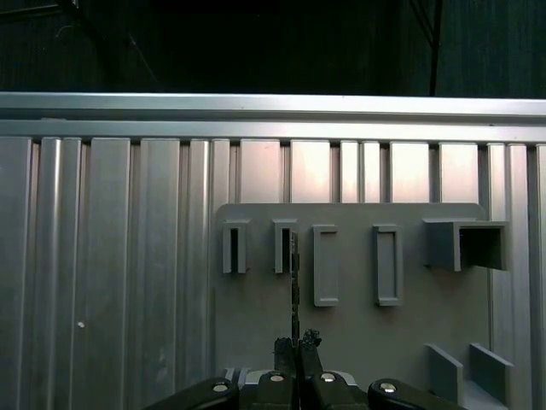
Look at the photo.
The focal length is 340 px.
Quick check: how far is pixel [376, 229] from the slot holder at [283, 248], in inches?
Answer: 2.8 inches
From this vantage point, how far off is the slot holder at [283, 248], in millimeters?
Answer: 243 millimeters
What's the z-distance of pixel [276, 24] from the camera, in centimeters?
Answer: 112.5 centimeters
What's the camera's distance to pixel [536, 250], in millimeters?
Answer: 265 millimeters
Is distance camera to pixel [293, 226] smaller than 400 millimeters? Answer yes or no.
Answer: yes
